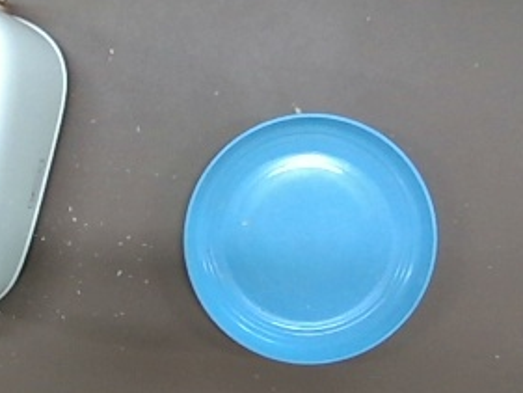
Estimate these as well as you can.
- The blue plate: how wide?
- ~0.198 m.
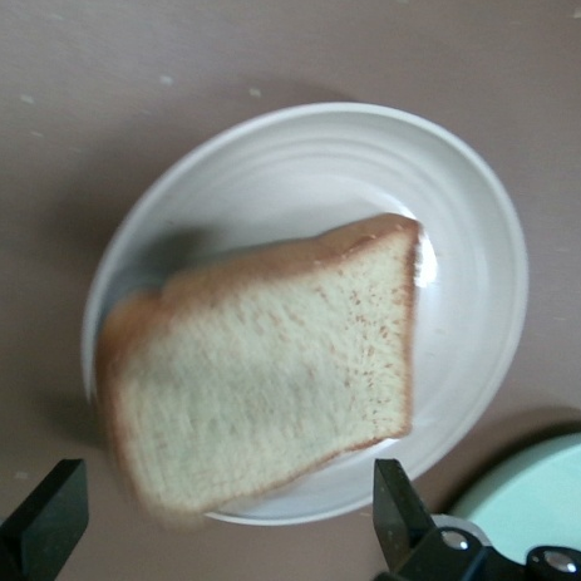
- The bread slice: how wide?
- ~0.134 m.
